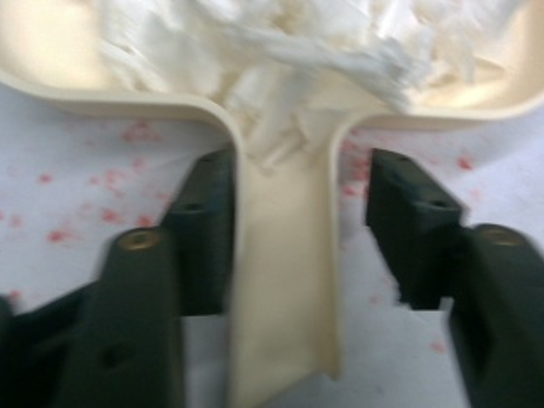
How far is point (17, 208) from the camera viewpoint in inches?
4.14

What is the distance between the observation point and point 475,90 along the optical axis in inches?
4.00

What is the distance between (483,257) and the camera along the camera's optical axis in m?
0.06

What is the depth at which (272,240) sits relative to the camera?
0.10 meters

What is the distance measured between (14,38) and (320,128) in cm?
8.2

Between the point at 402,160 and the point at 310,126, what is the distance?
2.4cm

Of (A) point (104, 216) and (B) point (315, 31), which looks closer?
(B) point (315, 31)

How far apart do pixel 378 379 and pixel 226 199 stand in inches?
2.90

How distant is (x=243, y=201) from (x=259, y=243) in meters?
0.01

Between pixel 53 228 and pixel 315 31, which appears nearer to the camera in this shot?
pixel 315 31

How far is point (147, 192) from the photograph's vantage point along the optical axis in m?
0.11

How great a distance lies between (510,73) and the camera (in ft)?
0.34

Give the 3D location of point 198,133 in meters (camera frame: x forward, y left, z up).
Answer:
(0.110, 0.022, 0.021)

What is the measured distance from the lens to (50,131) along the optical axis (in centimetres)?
10.9

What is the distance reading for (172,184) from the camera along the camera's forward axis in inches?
4.31

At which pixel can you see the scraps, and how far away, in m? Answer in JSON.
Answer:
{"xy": [296, 51], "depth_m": 0.082}

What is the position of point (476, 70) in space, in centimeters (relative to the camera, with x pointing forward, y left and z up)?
(10.2, -5.8, 3.8)
